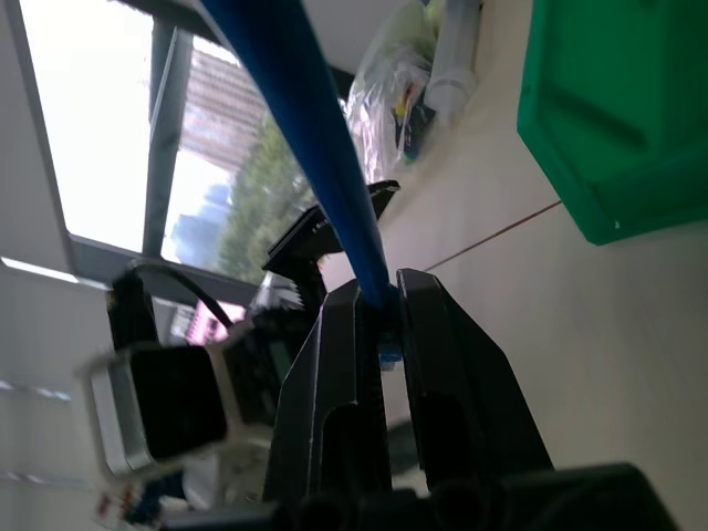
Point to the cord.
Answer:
(304,123)

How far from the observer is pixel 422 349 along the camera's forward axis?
7.0 cm

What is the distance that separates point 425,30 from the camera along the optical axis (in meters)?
0.534

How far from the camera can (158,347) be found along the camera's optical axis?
0.512 ft

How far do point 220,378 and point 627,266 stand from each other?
0.619 ft

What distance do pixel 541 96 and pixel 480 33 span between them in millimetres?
334

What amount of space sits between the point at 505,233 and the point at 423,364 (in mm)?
256

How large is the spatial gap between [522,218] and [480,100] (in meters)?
0.191

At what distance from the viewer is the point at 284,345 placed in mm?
186

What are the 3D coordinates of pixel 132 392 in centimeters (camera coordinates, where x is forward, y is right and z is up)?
(14.0, -7.0, -4.1)

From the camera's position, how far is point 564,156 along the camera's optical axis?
7.76 inches

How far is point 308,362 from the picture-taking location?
7.4 centimetres

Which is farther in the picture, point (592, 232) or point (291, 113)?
point (592, 232)

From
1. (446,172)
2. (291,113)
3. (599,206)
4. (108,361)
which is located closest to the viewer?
(291,113)

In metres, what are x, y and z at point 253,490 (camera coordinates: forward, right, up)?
(0.217, -0.047, -0.113)

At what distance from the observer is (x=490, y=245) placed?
311 millimetres

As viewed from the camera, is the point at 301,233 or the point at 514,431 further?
the point at 301,233

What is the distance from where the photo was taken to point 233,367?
17.8 cm
